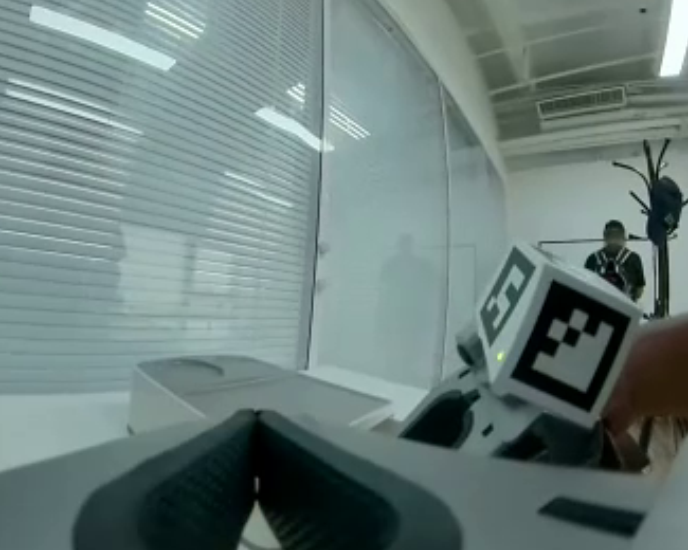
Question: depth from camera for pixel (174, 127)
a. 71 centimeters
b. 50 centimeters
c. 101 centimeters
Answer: b

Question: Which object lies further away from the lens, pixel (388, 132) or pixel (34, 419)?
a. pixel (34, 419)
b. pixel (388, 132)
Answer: b

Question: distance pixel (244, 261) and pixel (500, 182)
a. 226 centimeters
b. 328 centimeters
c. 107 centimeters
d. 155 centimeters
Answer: b

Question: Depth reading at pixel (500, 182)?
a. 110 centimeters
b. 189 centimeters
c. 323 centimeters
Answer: c

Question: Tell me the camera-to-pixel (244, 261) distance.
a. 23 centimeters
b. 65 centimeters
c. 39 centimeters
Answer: b

